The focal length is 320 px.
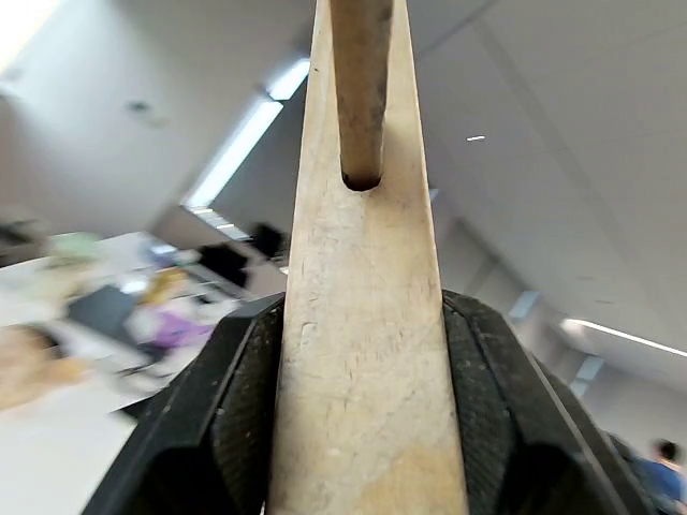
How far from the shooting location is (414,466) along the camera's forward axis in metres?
0.068

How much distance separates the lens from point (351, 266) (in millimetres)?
84

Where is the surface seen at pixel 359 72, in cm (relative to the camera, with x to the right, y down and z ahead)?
(0.1, -4.1, 6.6)

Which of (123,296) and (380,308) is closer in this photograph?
(380,308)

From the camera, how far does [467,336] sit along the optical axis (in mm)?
70

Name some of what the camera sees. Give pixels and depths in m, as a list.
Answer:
- round rod [361,86]: 0.068 m

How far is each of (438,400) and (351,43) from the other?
0.244 feet

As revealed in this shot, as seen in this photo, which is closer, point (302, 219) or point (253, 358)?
point (253, 358)

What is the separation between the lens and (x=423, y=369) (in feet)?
0.244

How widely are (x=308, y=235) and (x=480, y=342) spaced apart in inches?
1.99

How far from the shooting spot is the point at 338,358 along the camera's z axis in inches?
2.98

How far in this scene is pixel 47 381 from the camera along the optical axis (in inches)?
18.52

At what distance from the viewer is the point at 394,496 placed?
0.066m

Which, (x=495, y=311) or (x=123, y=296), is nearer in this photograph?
(x=495, y=311)

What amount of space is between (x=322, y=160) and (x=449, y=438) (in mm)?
79

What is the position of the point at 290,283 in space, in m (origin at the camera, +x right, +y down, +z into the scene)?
(-0.017, 0.001, 0.084)

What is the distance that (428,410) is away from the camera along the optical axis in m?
0.071
